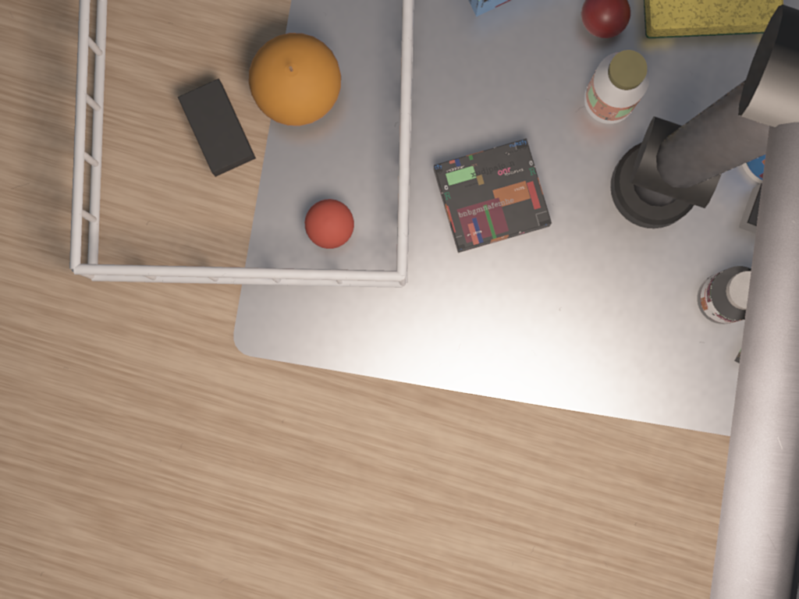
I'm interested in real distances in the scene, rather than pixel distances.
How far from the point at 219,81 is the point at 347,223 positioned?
16.7 cm

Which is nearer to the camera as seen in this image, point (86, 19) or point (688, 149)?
point (688, 149)

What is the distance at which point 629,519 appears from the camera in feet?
4.36

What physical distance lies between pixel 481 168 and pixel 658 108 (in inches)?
6.60

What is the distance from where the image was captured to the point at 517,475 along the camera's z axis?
4.371 ft

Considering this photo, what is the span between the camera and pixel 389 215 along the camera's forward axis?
1.35 metres

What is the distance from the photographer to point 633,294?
4.397 ft

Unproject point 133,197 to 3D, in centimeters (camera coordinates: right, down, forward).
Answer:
(-23.3, -8.9, 135.3)

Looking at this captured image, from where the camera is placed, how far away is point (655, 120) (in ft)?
3.91

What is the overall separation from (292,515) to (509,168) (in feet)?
1.15

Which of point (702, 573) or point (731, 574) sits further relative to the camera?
point (702, 573)

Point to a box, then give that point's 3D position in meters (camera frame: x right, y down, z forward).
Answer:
(492,195), at (0.080, -0.089, 1.320)

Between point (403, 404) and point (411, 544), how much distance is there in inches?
4.76

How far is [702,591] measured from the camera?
132.4cm

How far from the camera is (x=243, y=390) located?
1340mm

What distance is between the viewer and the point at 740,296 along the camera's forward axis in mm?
1235

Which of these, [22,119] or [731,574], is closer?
[731,574]

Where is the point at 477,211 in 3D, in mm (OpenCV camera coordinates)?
(67, -75, 1319)
